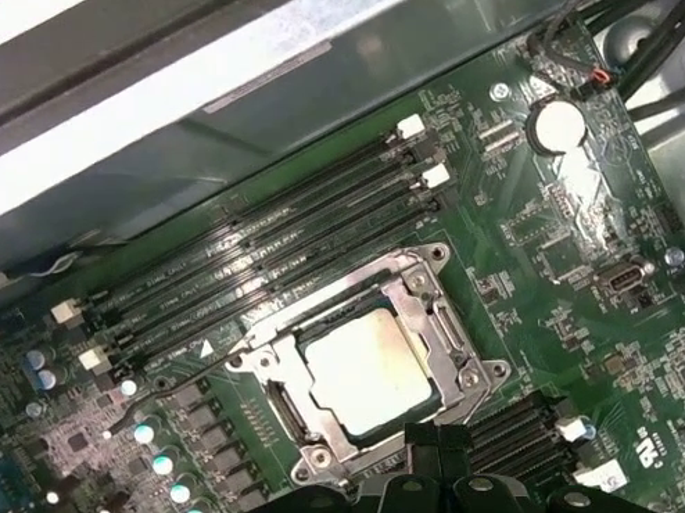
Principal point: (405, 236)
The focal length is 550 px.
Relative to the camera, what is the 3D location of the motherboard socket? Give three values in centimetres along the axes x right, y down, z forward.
1.5, 3.1, 22.5
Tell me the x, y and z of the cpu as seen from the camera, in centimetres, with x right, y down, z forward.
-1.7, 5.3, 22.3
